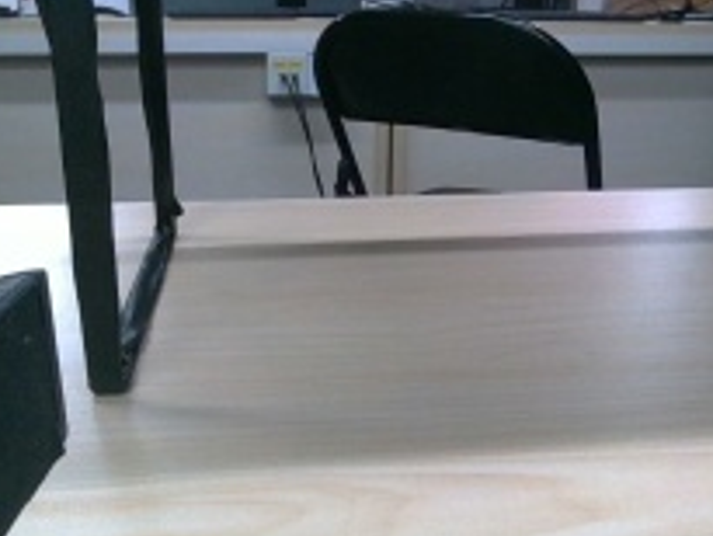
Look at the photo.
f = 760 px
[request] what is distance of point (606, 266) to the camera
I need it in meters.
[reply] 0.433 m
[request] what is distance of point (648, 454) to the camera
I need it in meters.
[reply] 0.266 m
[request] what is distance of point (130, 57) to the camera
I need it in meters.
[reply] 1.472 m
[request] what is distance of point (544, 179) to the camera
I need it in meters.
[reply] 1.691 m
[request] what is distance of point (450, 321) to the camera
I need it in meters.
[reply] 0.369 m
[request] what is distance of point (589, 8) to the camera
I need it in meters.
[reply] 1.876 m
